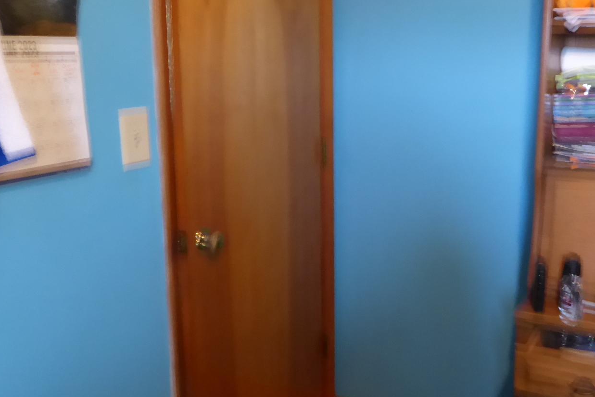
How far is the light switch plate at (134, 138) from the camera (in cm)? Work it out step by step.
Edges: (131, 107), (136, 169)
True size ≈ 14.2 cm
Apparent size = √((136 − 131)² + (169 − 107)²) = 62 px
Focal length ≈ 680 px
Distance from the camera = focal length × true size ÷ apparent size = 680 × 14.2 ÷ 62 = 155.7 cm
